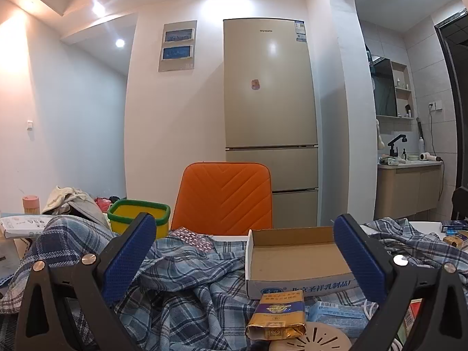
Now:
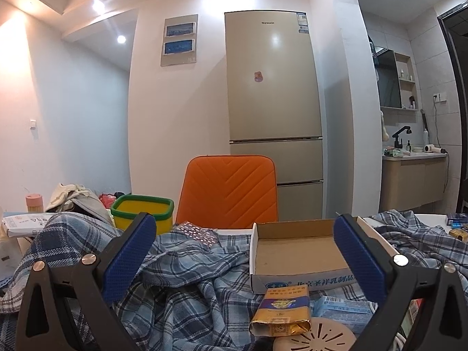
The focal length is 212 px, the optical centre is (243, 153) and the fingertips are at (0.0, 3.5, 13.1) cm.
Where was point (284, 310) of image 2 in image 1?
[279, 315]
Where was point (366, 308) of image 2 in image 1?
[360, 313]
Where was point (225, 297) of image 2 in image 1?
[221, 302]
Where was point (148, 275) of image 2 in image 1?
[145, 279]
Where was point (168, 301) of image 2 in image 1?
[164, 305]
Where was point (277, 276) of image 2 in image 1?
[272, 282]
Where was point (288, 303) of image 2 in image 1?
[284, 308]
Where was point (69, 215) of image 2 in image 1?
[69, 218]
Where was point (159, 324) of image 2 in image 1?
[155, 327]
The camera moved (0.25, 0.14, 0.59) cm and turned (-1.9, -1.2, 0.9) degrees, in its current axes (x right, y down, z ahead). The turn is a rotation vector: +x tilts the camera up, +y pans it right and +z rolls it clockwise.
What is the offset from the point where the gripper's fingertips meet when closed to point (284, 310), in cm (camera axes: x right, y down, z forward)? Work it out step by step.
Same point in image 1: (279, 315)
Lens distortion: too large to triangulate
Estimated depth ≈ 16.4 cm
Right of the camera ≈ 4.1 cm
Down from the camera ≈ 15.7 cm
Offset = (right, down, depth) - fingertips = (4.1, 15.7, 16.4) - (0.0, 3.5, 13.1) = (4.1, 12.2, 3.3) cm
Is that point where the fingertips would close? no
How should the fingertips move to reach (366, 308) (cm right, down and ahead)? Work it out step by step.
Same point in image 1: (360, 313)
Lens distortion: too large to triangulate
Estimated depth ≈ 16.4 cm
Right of the camera ≈ 14.3 cm
Down from the camera ≈ 18.1 cm
Offset = (right, down, depth) - fingertips = (14.3, 18.1, 16.4) - (0.0, 3.5, 13.1) = (14.3, 14.6, 3.3) cm
Is that point where the fingertips would close? no
